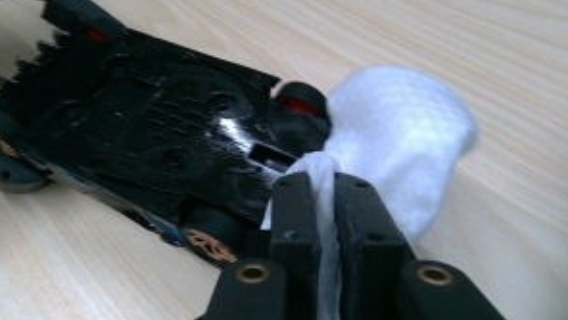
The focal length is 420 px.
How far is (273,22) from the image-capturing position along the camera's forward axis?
8.68 inches

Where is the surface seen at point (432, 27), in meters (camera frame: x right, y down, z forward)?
(0.073, -0.065, 0.207)

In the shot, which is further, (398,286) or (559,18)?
(559,18)

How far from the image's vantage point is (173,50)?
158mm

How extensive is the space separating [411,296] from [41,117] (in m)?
0.138

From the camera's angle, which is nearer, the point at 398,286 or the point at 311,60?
the point at 398,286

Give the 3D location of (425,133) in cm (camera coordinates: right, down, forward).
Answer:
(3.2, -0.6, 9.6)

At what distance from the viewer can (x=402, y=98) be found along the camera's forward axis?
3.90 inches

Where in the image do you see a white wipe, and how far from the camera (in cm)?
(398, 148), 9.7 cm

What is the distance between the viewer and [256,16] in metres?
0.225

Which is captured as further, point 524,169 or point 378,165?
point 524,169

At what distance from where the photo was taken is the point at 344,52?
20.2cm

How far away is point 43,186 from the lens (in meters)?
0.171

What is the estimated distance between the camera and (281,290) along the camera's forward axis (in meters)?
0.063

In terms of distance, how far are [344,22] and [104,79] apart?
0.121 m

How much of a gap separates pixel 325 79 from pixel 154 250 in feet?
0.344

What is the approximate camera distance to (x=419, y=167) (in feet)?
0.319

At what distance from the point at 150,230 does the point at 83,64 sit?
69 millimetres
